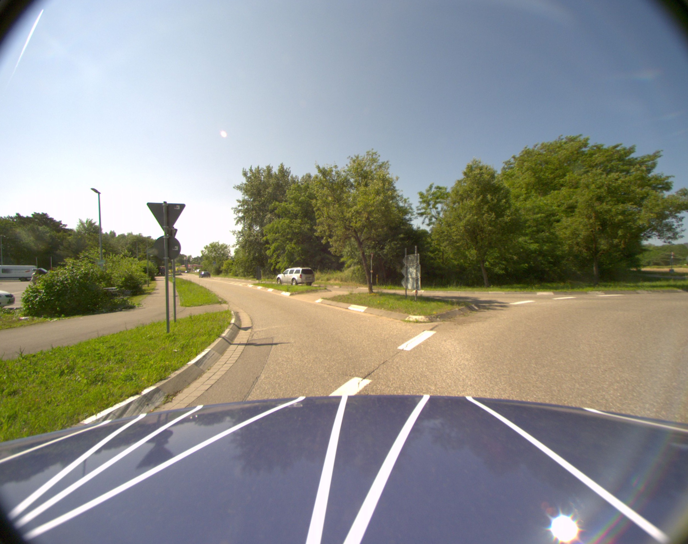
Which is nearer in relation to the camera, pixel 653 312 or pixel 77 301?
pixel 653 312

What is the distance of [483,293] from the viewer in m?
14.5

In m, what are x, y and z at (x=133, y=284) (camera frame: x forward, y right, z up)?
(20.36, -17.90, -0.82)

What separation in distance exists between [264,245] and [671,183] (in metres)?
48.3

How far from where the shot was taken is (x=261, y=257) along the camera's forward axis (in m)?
47.7

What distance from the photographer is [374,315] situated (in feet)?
27.3

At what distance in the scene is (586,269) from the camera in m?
20.3

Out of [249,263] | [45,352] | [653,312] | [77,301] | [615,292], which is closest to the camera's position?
[45,352]

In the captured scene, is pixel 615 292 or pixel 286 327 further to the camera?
pixel 615 292

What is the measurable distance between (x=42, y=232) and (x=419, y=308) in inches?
3832

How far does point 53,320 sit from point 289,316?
10.1m

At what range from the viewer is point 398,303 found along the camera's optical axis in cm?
1015

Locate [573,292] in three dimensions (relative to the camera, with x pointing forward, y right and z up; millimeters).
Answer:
(13409, 12690, -960)

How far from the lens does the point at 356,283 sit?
24595 millimetres

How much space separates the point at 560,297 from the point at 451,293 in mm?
5398

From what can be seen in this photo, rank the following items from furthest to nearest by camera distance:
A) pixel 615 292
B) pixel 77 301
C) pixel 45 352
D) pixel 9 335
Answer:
pixel 615 292 → pixel 77 301 → pixel 9 335 → pixel 45 352

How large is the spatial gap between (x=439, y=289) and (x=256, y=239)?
30912 mm

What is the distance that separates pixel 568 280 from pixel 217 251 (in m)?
76.8

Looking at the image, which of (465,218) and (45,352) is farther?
(465,218)

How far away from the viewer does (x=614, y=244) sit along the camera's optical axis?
14.4 metres

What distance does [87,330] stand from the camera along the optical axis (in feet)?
26.1

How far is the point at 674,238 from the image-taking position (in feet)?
44.4

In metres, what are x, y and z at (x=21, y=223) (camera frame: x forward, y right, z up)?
(66.94, -89.60, 14.19)
